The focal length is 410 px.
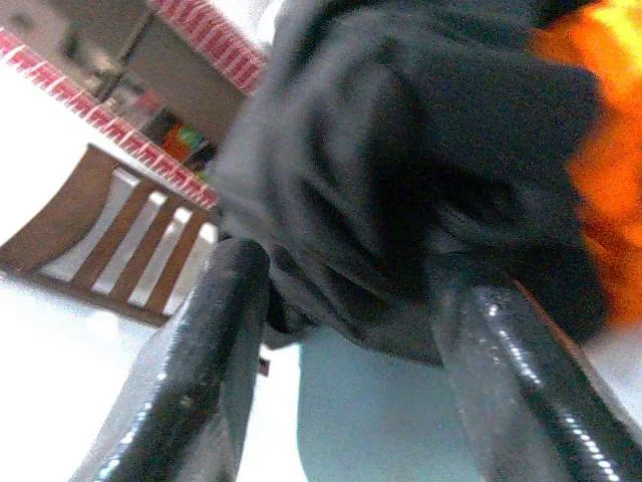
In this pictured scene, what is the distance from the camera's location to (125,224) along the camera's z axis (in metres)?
1.023

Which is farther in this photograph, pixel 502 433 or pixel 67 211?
pixel 67 211

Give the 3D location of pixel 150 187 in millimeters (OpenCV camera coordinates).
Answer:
(-469, -145, 1099)

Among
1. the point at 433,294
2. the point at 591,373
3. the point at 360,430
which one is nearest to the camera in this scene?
the point at 591,373

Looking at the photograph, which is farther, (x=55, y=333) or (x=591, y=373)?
(x=55, y=333)

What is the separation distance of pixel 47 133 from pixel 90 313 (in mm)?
445

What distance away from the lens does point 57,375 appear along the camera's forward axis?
0.822 meters

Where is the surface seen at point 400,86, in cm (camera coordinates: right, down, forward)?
(1.6, -3.3, 8.6)

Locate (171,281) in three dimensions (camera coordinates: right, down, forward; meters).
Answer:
(-0.381, 0.100, 1.009)

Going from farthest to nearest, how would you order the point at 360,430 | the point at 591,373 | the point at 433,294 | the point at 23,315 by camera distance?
1. the point at 23,315
2. the point at 360,430
3. the point at 433,294
4. the point at 591,373

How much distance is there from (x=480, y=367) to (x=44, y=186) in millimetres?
1086

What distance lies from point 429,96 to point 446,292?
0.136 ft

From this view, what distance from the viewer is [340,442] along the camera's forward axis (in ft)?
0.859

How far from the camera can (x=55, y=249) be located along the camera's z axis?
0.886 m

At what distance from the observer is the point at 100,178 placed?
1.017 metres

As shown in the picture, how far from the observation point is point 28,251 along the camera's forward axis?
85.7cm

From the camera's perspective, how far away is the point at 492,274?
77 mm

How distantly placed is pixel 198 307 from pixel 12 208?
1.021 meters

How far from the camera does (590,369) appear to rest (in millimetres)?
61

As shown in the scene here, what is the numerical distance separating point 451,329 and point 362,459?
0.207 meters

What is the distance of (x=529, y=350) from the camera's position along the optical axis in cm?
6.1

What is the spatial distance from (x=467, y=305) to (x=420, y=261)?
0.023m

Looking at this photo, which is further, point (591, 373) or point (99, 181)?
point (99, 181)
